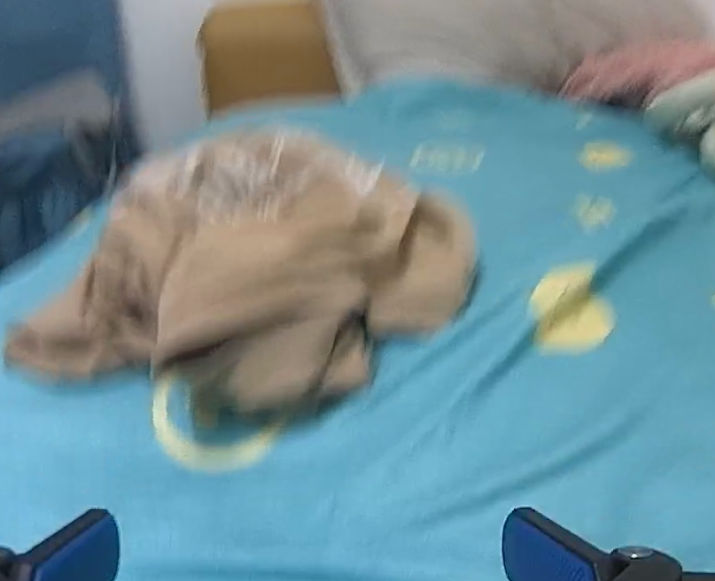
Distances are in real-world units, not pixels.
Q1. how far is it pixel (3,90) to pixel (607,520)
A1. ~1.466 m

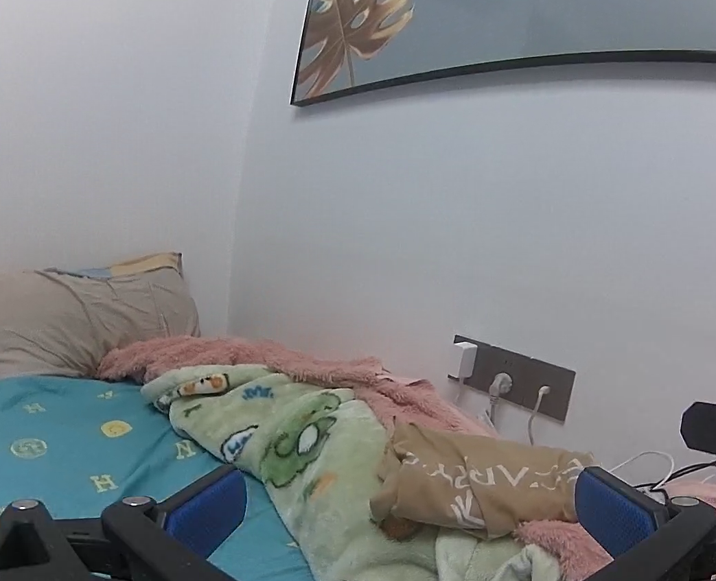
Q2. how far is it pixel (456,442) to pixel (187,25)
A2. ~1.543 m

